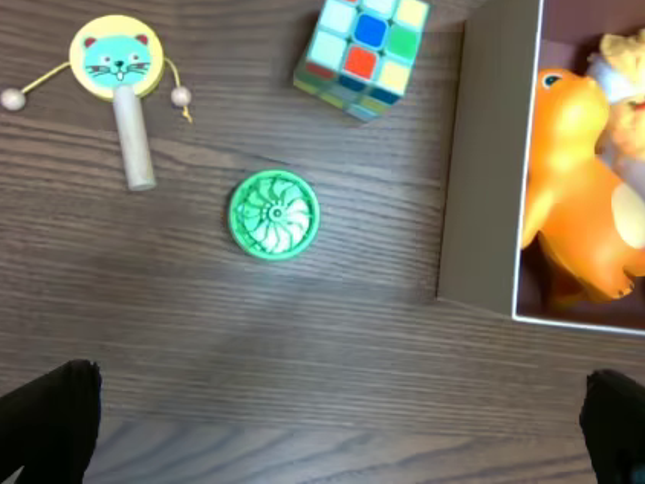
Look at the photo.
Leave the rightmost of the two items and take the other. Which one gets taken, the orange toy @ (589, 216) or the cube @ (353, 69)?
the cube
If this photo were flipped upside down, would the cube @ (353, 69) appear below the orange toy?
yes
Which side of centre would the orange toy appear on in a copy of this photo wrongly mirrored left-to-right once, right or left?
left
